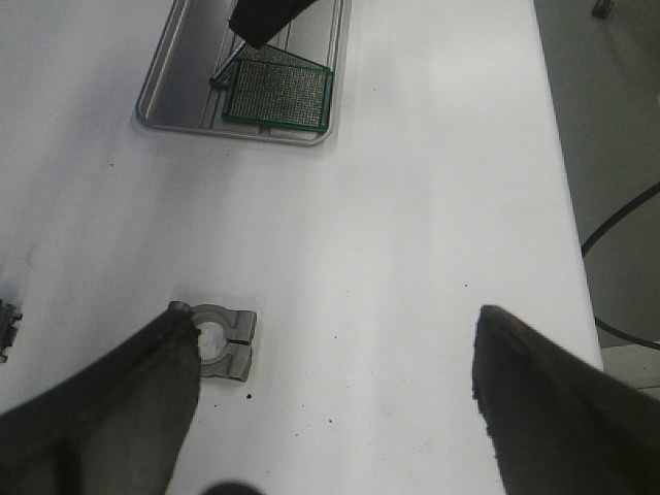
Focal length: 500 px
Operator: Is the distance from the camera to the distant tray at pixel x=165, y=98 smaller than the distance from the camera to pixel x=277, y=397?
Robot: no
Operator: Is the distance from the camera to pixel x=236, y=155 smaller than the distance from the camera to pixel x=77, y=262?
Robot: no
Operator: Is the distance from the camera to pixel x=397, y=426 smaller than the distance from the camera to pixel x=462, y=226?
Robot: yes
